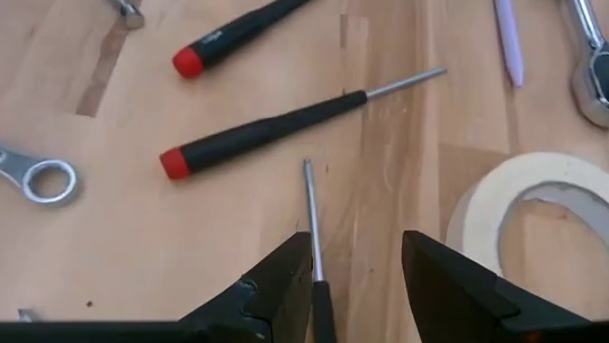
Estimate, in the real 3D scene, the distance from the tape roll @ x=558, y=224 to the combination wrench @ x=25, y=173. [cm] Use a full sentence.
Answer:
As the crow flies, the tape roll @ x=558, y=224 to the combination wrench @ x=25, y=173 is 26.0 cm.
Along the viewing direction, how far away is the tape roll @ x=558, y=224 (cm)? Use a full sentence.
Answer:
The tape roll @ x=558, y=224 sits 18.4 cm from the camera.
Along the camera's optical axis, how much farther is pixel x=447, y=111 than pixel x=164, y=305 (cm)? Use a full sentence.
Answer:
Along the optical axis, pixel x=447, y=111 is offset behind pixel x=164, y=305 by 5.5 cm.
How far from the camera would you say pixel x=465, y=105 is (cm)? Use a full sentence.
Answer:
Pixel x=465, y=105 lies at roughly 21.1 cm from the camera.
Does pixel x=158, y=37 appear deeper in the image than the combination wrench @ x=25, y=173?
Answer:
yep
